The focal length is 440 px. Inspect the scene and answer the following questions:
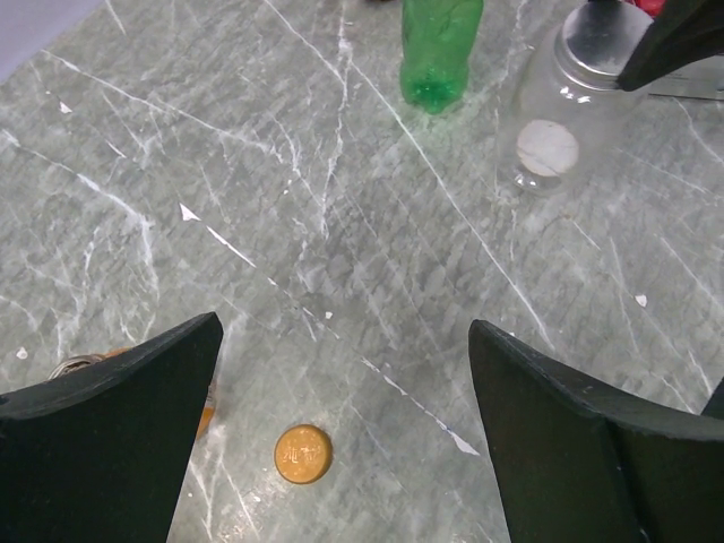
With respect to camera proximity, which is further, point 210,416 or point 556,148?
point 210,416

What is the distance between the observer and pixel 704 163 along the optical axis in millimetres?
376

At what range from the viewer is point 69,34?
1.597 feet

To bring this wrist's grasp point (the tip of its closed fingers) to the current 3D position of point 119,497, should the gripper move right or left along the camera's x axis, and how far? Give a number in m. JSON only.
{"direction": "left", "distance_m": 0.044}

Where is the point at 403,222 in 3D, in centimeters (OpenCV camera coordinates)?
(3.6, -4.4, 37.9)

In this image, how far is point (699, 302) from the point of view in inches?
13.27

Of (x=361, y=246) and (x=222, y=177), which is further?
(x=222, y=177)

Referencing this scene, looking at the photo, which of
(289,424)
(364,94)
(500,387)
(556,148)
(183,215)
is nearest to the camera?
(500,387)

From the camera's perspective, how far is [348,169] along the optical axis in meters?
0.401

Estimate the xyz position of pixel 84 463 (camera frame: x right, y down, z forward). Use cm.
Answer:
(-5.0, 3.4, 7.9)

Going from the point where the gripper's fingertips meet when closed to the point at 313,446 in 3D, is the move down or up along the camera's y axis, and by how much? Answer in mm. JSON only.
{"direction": "down", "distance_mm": 104}

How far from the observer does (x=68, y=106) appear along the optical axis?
17.80 inches

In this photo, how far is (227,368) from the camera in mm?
348

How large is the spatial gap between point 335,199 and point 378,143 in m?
0.069

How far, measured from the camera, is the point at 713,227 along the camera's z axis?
0.356 meters

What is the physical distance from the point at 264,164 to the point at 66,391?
0.351m

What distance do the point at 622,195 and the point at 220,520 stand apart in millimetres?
407

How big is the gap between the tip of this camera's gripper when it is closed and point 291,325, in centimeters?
21.4

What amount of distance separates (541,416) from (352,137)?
1.188 ft

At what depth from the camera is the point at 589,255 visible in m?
0.356

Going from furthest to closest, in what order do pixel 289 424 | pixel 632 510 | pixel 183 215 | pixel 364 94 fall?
pixel 364 94 → pixel 183 215 → pixel 289 424 → pixel 632 510

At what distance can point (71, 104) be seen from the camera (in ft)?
1.484

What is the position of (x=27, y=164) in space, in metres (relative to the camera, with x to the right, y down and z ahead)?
(-0.328, -0.108, 0.431)

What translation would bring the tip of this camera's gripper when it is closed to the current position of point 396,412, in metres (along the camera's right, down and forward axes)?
(0.032, 0.084, 0.178)

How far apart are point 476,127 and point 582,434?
0.377 metres

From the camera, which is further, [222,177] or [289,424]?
[222,177]

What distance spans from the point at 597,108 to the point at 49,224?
0.455m
